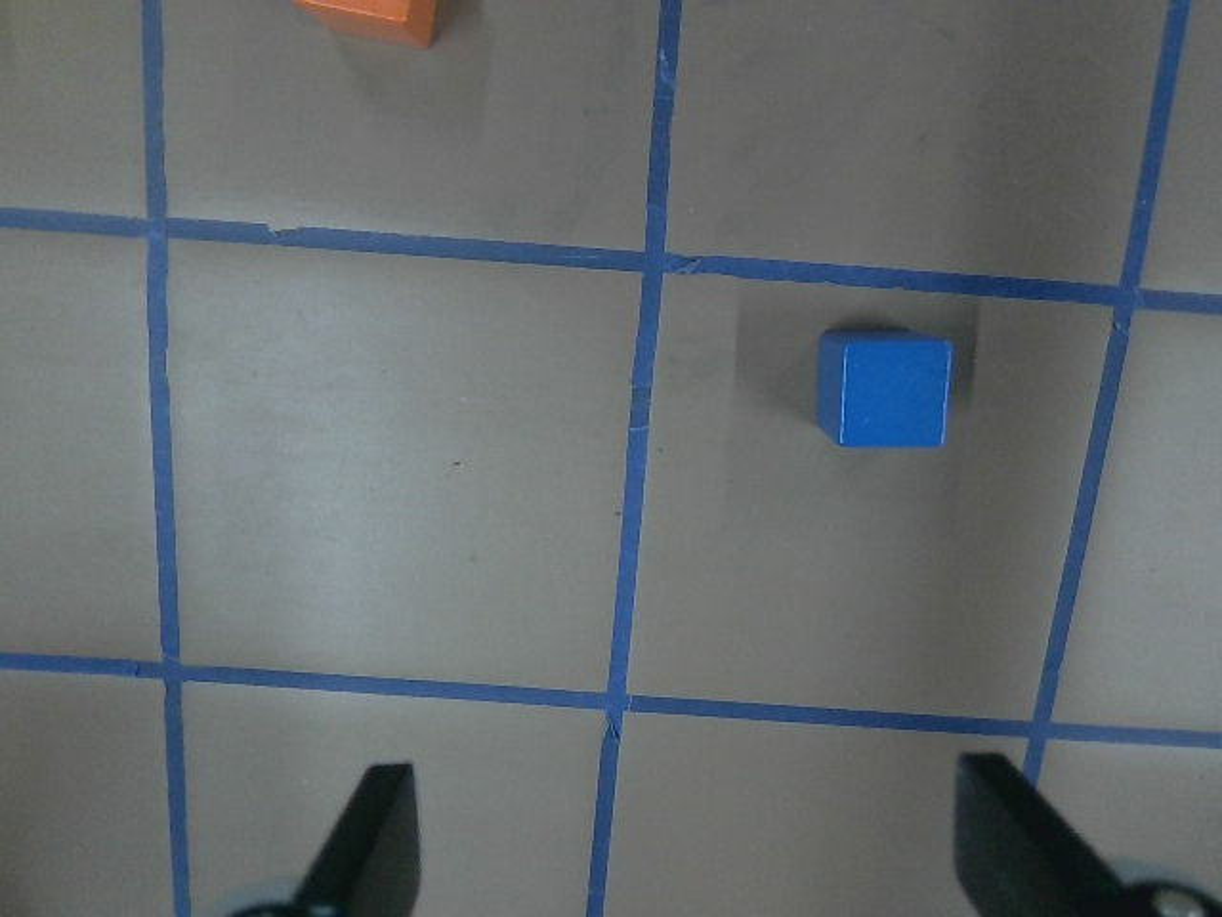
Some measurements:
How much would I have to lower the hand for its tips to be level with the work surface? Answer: ~12.2 inches
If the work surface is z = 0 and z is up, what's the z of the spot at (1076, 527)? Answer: ~0.0 inches
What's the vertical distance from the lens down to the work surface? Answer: ~17.8 inches
